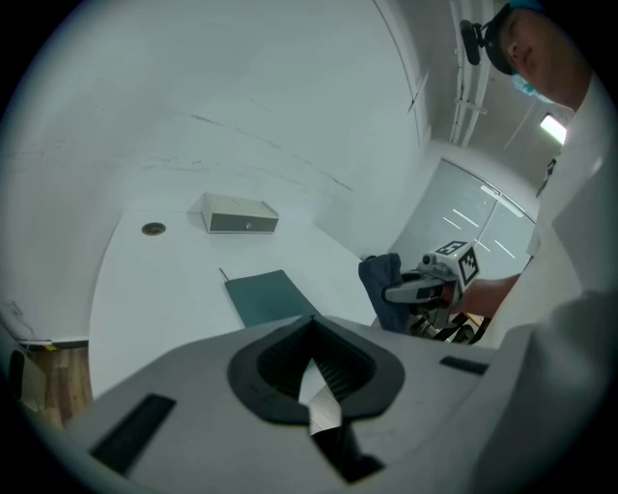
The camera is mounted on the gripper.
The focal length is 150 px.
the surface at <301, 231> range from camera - 68.3 centimeters.
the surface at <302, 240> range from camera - 60.0 centimeters.
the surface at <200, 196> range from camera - 38.6 centimeters.
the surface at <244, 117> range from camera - 32.6 centimeters.
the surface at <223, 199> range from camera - 41.5 centimeters.
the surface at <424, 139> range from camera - 124.9 centimeters.
